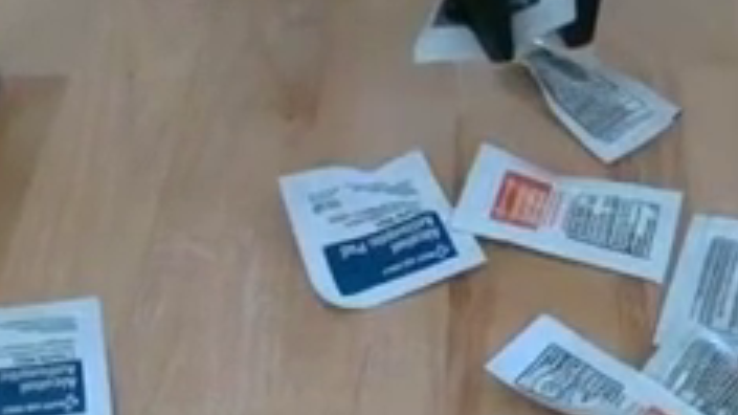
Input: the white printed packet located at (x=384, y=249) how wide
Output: 4.7 cm
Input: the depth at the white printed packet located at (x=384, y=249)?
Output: 30.5 cm
